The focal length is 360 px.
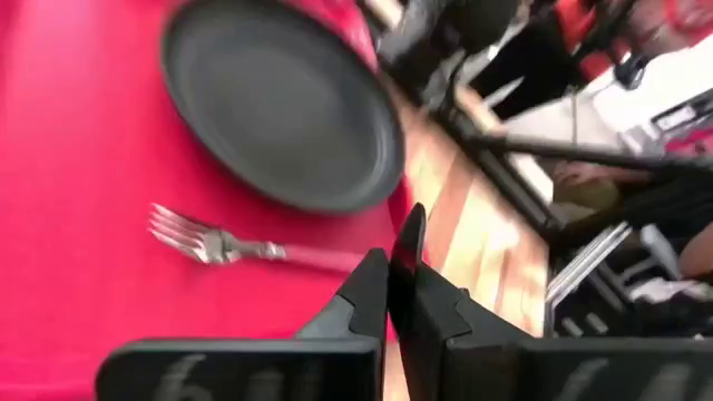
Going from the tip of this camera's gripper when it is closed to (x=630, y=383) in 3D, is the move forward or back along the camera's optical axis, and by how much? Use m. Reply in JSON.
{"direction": "back", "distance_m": 0.073}

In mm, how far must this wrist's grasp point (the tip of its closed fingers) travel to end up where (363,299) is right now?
39

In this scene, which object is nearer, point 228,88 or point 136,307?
point 136,307

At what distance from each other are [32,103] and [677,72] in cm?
505.5

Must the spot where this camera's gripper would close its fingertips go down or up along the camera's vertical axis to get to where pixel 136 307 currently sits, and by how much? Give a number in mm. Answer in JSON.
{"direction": "down", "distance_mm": 45}

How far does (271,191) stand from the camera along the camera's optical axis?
0.898 ft

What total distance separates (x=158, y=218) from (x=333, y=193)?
0.468 feet

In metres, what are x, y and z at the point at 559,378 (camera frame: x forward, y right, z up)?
(0.036, 0.020, -0.018)

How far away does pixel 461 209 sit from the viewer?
1.598 feet

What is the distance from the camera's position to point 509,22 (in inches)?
16.98

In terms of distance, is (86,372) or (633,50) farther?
(633,50)

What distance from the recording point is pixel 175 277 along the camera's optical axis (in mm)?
240

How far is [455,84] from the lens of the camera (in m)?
0.54

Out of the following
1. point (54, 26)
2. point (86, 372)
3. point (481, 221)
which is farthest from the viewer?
point (481, 221)

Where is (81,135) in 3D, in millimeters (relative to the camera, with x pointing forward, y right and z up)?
(241, -187, 46)

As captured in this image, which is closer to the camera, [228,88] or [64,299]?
[64,299]

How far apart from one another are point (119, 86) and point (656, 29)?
5.454ft

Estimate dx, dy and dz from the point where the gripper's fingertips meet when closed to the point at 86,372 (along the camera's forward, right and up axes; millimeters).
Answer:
(77, -153, -70)

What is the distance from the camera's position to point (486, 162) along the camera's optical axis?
55.7 centimetres

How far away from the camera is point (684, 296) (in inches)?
23.47

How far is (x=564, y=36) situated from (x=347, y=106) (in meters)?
1.40

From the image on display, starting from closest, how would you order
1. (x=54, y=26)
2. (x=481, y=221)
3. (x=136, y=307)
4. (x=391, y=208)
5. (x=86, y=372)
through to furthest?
(x=86, y=372) → (x=136, y=307) → (x=54, y=26) → (x=391, y=208) → (x=481, y=221)

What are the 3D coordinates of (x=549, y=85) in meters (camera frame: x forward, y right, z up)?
(1.514, 0.807, 0.501)

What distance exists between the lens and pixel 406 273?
0.283ft

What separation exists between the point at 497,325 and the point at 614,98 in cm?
514.6

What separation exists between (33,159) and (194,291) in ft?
0.41

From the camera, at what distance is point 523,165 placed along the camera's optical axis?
62.0cm
